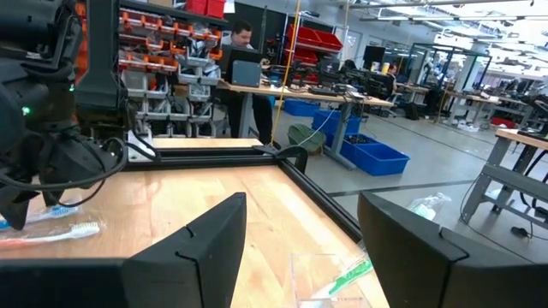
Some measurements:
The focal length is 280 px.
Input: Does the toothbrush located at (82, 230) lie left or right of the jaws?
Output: Left.
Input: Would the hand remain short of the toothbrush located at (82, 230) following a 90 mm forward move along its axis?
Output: Yes.
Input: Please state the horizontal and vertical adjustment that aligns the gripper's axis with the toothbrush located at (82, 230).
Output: 269 mm left / 168 mm down.
